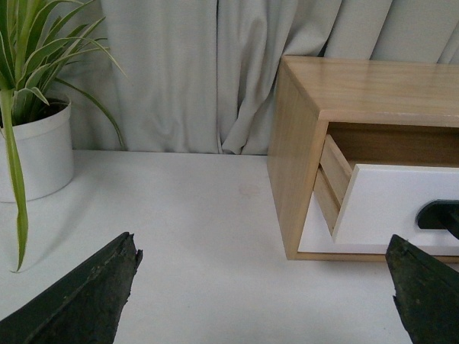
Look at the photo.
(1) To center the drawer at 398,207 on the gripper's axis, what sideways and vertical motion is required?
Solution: Move the gripper 0.127 m to the right and 0.067 m down.
